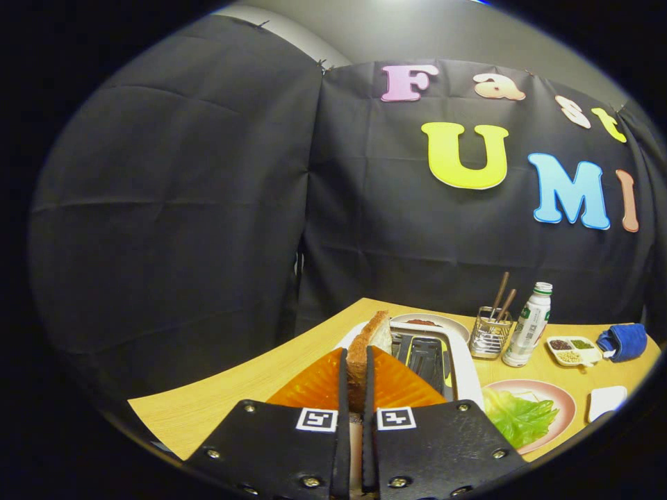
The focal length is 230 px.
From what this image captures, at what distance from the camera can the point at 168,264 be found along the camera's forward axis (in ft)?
1.656

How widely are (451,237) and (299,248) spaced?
0.612 m

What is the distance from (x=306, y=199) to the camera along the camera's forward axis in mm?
939

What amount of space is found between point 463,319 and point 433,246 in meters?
0.293

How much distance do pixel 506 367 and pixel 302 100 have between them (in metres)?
1.252

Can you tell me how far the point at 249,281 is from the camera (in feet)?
2.449

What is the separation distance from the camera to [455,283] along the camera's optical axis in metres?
0.669

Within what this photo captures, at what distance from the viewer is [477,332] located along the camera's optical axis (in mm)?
380

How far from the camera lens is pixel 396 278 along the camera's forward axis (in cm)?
76.7

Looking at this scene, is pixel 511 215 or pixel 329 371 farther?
pixel 511 215

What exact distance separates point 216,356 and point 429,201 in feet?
3.132

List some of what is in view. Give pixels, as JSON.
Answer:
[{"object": "bread slice", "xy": [363, 340]}, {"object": "toaster", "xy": [427, 357]}]

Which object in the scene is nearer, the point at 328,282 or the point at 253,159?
the point at 253,159

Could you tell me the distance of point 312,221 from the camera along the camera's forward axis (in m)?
0.934

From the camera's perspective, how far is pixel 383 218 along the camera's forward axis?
78.3 cm

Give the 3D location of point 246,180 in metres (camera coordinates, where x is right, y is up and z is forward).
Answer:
(-0.290, 0.261, 0.684)

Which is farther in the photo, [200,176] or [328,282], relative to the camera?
[328,282]

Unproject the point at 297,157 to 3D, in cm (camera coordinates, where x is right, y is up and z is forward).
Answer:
(-15.6, 42.6, 84.8)
